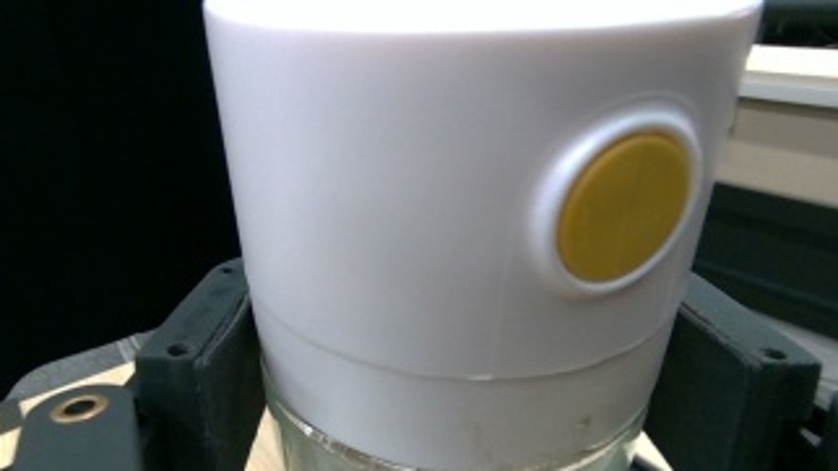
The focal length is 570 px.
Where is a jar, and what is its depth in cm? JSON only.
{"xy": [415, 175], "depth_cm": 5.2}
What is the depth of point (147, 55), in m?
1.289
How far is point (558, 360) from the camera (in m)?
0.063
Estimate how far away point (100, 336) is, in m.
1.469
